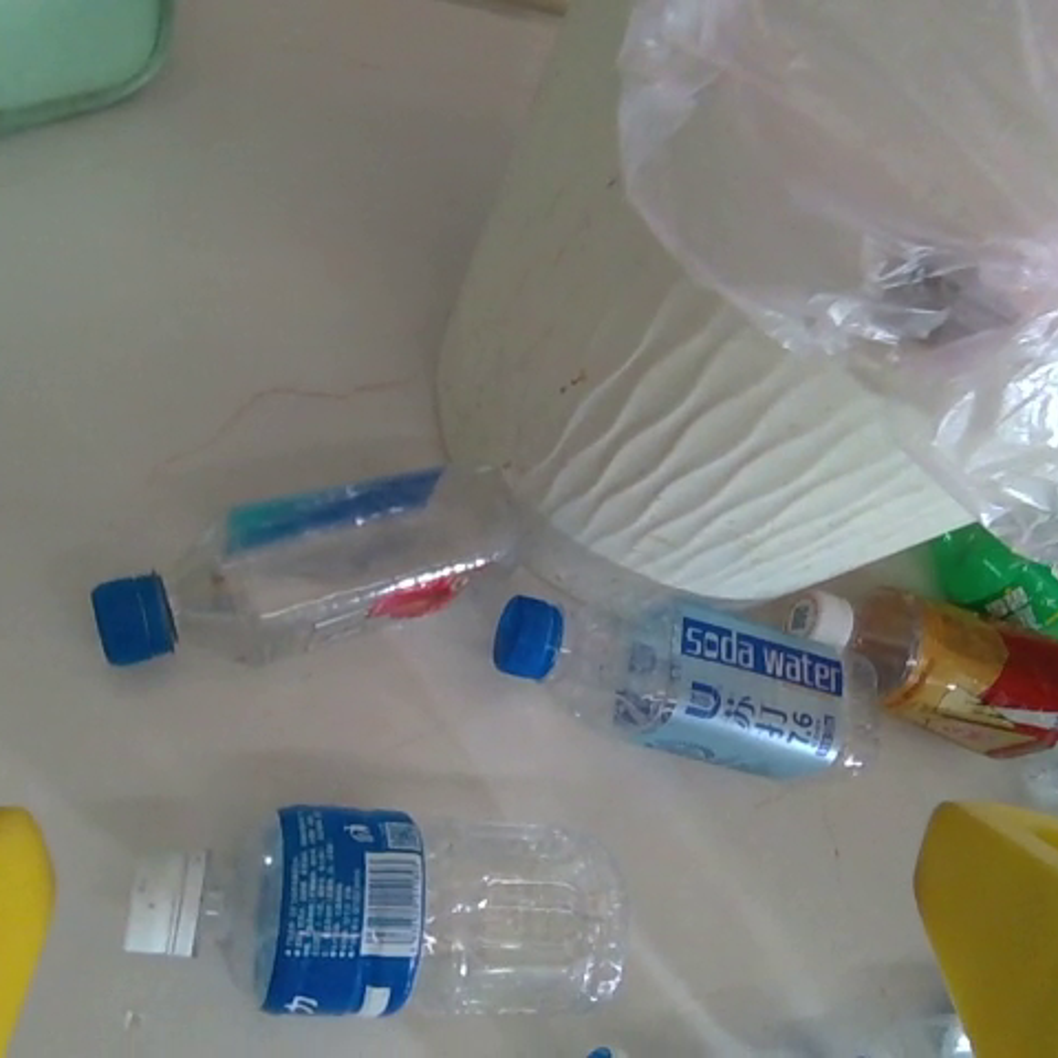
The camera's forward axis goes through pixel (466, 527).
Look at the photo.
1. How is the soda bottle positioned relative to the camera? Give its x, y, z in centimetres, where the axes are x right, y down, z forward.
(10.3, 6.5, 33.8)
